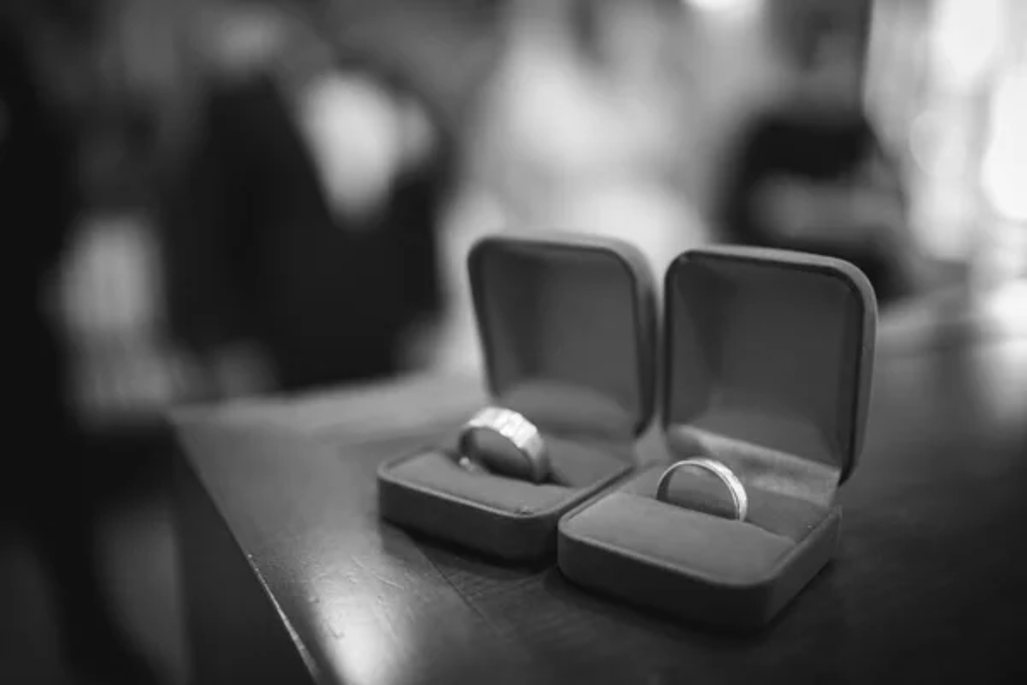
- breadth of the wedding ring seen at (x=716, y=471): 2 cm.
- grip width for the ring box lid seen at (x=771, y=363): 5 cm.
- the ring box lid seen at (x=771, y=363) depth value: 32 cm.
- true length of the ring box seen at (x=750, y=422): 8 cm.
- the ring box seen at (x=750, y=422) width estimate: 4 cm.
